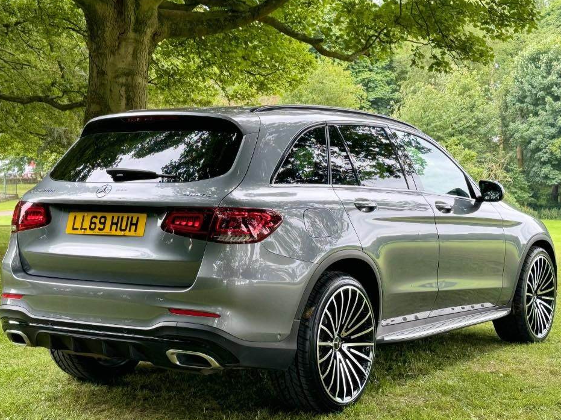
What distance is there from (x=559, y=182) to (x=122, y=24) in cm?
5520

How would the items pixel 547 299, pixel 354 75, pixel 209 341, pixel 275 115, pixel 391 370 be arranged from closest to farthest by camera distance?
1. pixel 209 341
2. pixel 275 115
3. pixel 391 370
4. pixel 547 299
5. pixel 354 75

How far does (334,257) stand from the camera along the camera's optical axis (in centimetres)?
467

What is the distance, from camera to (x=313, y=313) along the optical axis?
179 inches

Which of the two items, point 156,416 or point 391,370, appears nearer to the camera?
point 156,416

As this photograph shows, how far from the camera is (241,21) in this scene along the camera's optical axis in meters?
13.2

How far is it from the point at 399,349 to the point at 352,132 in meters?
2.24

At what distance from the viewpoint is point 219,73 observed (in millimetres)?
19125

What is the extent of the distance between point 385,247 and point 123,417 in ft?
6.40

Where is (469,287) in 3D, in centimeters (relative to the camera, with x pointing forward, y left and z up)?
(627, -150, -62)

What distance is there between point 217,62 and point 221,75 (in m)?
0.74

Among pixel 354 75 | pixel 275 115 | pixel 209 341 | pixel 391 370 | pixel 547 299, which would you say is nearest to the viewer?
pixel 209 341

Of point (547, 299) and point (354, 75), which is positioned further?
point (354, 75)

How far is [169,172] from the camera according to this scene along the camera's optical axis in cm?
445

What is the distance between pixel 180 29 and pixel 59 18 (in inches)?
261

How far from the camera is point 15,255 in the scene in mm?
4788

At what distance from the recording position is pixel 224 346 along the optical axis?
4128 mm

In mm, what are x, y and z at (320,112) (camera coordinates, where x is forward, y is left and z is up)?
(5257, -271, 651)

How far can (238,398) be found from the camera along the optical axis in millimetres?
5130

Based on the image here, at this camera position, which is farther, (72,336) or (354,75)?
(354,75)

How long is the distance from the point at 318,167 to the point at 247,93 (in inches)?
621

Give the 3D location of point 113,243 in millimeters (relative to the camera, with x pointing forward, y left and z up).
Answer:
(4385, 929, -187)

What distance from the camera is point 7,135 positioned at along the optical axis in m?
33.0
